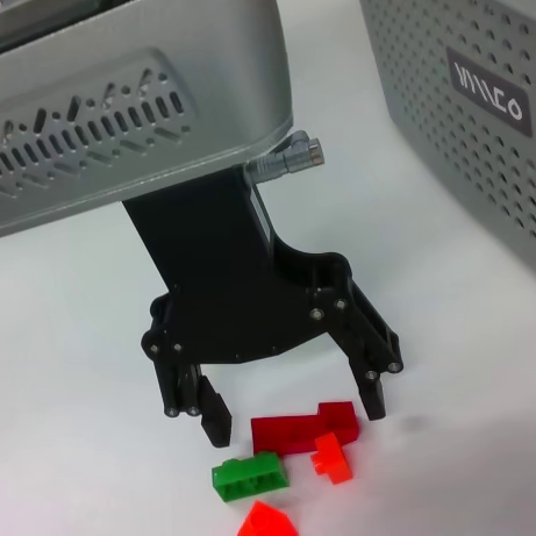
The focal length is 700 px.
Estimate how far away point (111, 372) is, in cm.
39.7
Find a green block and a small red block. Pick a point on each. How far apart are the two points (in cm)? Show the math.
Green block: pixel (259, 474), depth: about 30.5 cm
Small red block: pixel (340, 419), depth: about 31.7 cm
Offset in the image plane: about 4.3 cm
Depth offset = 31.7 - 30.5 = 1.2 cm
Total distance = sqrt(offset in the image plane^2 + depth offset^2) = sqrt(4.3^2 + 1.2^2) = 4.5 cm
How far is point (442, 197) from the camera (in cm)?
39.2
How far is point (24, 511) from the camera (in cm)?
35.5
